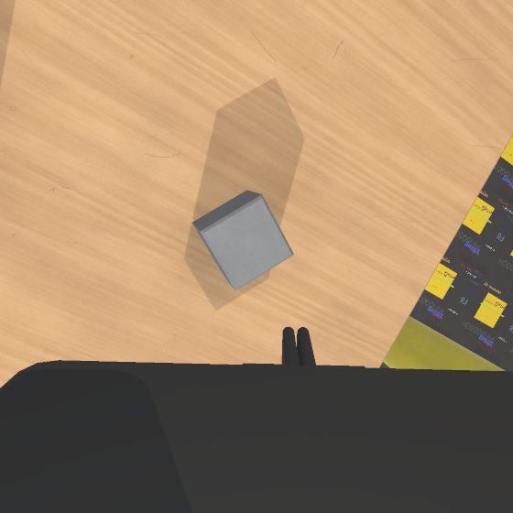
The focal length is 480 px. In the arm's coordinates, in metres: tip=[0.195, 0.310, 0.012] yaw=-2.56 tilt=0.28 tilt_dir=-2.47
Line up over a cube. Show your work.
Cube: pixel (244, 238)
Spot straight below the gripper: (240, 284)
Gap right in the image ≈ -0.004 m
Gap up in the image ≈ 0.028 m
Image right, in the arm's axes = (cos(yaw), sin(yaw)) = (cos(-2.56), sin(-2.56)) = (-0.836, -0.549)
Image up, in the arm's axes = (-sin(yaw), cos(yaw)) = (0.549, -0.836)
Move = gap right × image right + gap up × image up = -0.004 × (-0.836, -0.549) + 0.028 × (0.549, -0.836) = (0.019, -0.021) m
Target = tip + move = (0.195, 0.310) + (0.019, -0.021) = (0.214, 0.289) m
Distance to move = √(0.019² + (-0.021)²) = 0.028 m
Lined up to begin with (within 0.02 m)? 0.028 ≥ 0.02, so no
